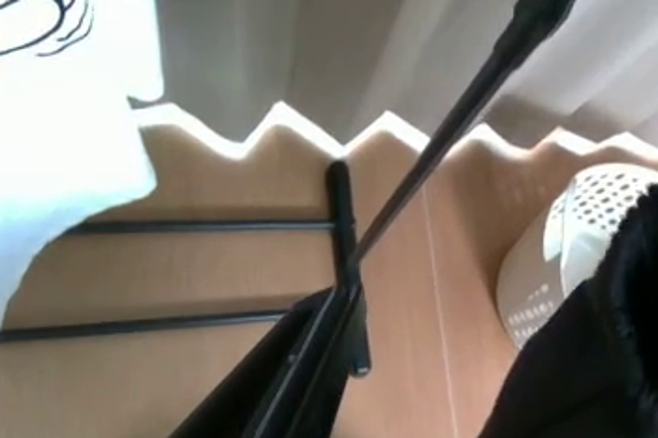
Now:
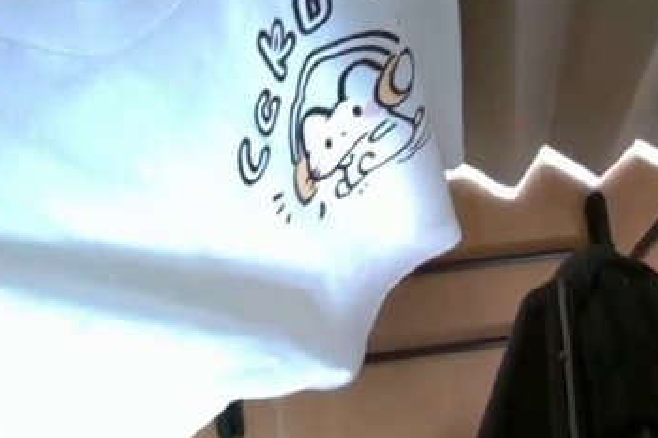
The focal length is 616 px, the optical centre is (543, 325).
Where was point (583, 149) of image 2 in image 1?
[325, 113]
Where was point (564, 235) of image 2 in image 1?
[300, 205]
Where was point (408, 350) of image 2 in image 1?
[84, 326]
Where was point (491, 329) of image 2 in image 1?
[205, 305]
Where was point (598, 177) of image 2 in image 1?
[342, 147]
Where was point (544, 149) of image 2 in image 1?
[279, 106]
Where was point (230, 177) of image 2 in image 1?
out of view
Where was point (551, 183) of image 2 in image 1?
[288, 146]
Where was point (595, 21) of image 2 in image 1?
out of view
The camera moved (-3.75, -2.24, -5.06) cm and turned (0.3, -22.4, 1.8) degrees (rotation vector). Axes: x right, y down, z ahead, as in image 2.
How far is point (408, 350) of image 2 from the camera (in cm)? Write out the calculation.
In image 1: (84, 326)
Lens distortion: too large to triangulate
Depth ≈ 118.7 cm
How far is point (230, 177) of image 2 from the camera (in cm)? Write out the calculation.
In image 1: out of view, so can't triangulate
Depth ≈ 38.4 cm
